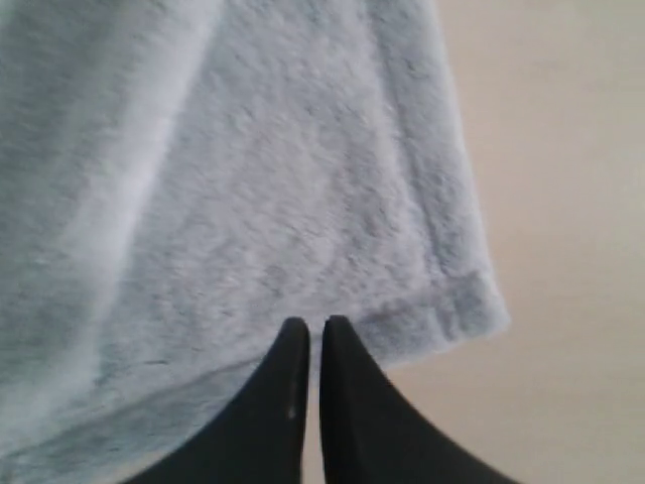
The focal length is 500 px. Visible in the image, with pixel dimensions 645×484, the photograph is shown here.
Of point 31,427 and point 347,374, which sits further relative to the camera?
point 31,427

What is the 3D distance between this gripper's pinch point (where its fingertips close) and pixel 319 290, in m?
0.034

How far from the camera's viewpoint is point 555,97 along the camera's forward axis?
6.14 inches

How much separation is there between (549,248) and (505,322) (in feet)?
0.091

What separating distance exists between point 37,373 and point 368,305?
9.6 centimetres

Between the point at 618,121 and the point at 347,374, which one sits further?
the point at 618,121

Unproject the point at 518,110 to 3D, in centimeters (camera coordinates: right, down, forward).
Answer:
(6.1, -3.5, 15.5)

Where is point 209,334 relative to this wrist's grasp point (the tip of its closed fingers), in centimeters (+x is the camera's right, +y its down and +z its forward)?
(-3.3, 0.1, 2.8)

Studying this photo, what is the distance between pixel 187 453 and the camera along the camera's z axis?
6.5 cm

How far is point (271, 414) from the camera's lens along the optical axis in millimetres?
76

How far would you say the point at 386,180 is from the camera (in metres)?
0.150

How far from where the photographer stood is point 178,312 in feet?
0.480

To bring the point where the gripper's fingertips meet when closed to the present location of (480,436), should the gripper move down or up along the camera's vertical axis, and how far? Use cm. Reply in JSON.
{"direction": "down", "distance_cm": 3.9}

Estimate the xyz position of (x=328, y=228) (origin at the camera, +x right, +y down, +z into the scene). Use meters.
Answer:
(0.002, 0.002, 0.149)

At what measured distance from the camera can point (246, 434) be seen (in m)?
0.070

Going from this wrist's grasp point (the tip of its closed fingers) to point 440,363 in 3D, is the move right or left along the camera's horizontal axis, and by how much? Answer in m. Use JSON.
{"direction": "right", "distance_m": 0.039}

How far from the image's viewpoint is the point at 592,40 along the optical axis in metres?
0.155

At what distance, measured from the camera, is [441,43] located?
14.8 centimetres

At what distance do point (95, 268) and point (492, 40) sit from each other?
5.26 inches

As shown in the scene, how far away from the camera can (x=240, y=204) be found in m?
0.145

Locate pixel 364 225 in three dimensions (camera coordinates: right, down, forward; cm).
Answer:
(1.3, 0.1, 15.0)

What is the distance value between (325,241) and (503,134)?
0.212 feet

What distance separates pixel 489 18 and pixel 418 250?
7.2 cm

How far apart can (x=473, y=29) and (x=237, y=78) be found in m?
0.071

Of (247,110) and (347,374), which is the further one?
(247,110)
